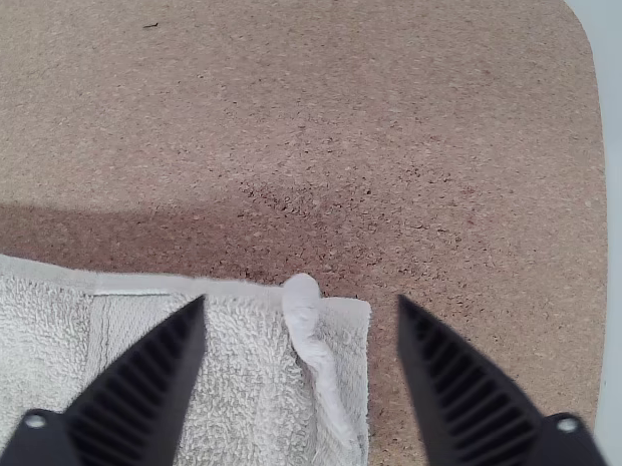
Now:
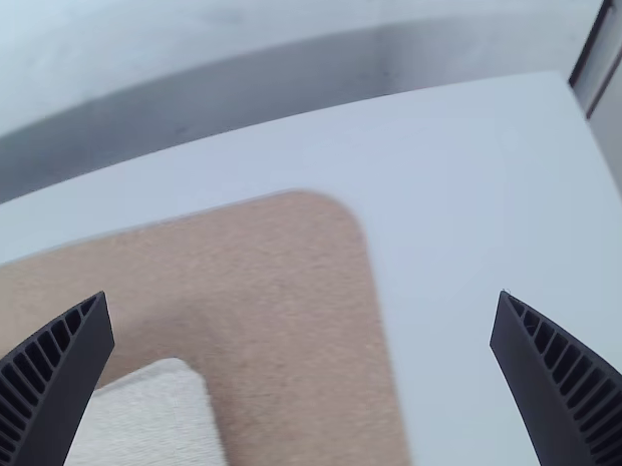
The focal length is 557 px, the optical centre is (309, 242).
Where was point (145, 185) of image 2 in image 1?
out of view
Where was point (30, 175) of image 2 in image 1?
out of view
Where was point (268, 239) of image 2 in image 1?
[441, 4]
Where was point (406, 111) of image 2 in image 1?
out of view
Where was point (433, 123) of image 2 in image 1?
out of view
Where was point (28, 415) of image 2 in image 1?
on the gripper
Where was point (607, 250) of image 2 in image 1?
out of view
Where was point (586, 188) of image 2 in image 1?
out of view
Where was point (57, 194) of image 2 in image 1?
out of view
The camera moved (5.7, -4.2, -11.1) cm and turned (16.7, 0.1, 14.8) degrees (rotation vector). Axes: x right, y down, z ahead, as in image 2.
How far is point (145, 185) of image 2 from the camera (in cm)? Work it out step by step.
Same point in image 1: out of view, so can't triangulate
Estimated depth ≈ 34.9 cm
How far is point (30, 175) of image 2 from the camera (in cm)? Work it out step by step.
Same point in image 1: out of view, so can't triangulate
Estimated depth ≈ 77.1 cm
